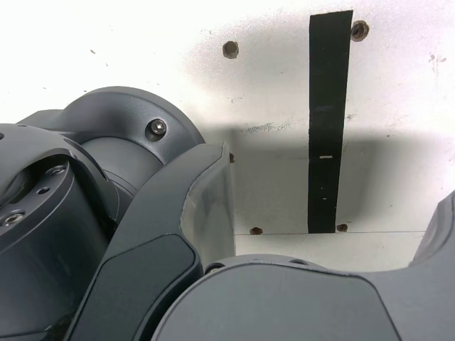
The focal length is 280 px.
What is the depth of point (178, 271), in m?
0.065
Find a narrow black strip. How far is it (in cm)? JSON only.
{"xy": [329, 28], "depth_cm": 13.6}
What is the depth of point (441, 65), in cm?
14.0
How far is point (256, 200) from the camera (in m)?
0.201
